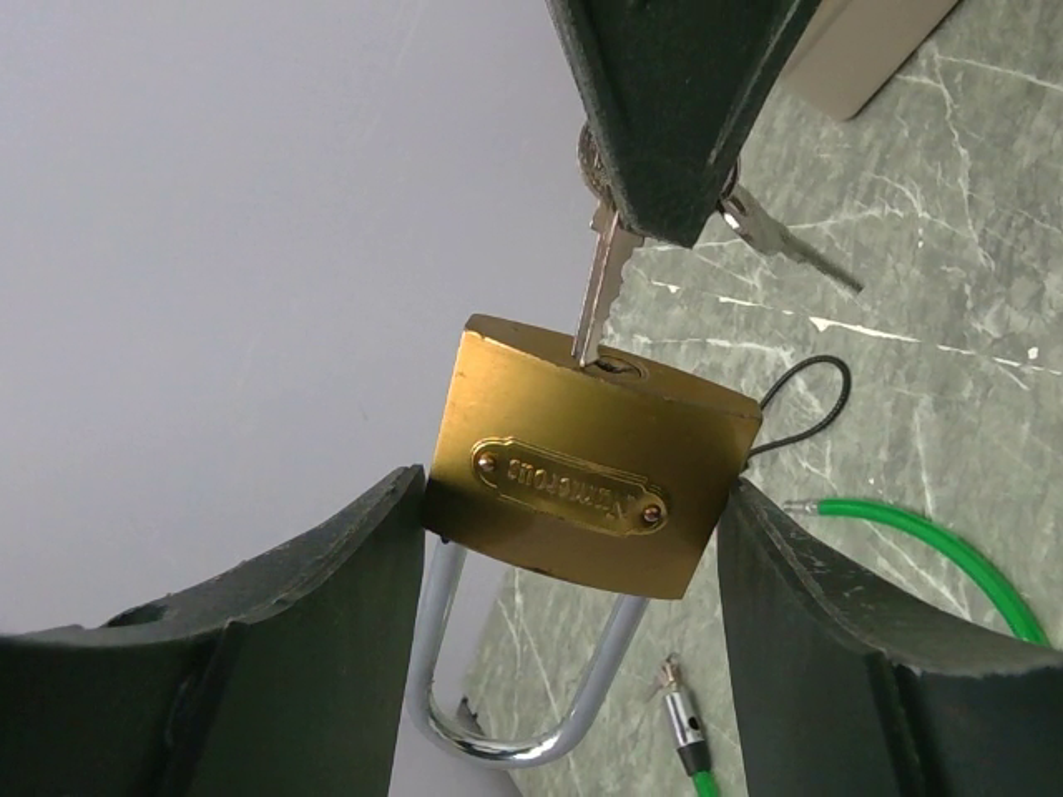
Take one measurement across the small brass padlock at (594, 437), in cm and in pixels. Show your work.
True size ≈ 4.6 cm
Endpoints: (554, 577), (619, 352)
Size in the image = sqrt((619 - 554)^2 + (577 - 352)^2) = 234 px
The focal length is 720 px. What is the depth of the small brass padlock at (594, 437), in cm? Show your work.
Depth = focal length * true size / size in the image = 720 * 4.6 / 234 = 14.2 cm
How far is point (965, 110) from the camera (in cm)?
51.4
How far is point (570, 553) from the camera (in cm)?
14.0
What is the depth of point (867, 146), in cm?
57.6
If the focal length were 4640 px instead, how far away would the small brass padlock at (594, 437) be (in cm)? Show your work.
Depth = focal length * true size / size in the image = 4640 * 4.6 / 234 = 91.2 cm
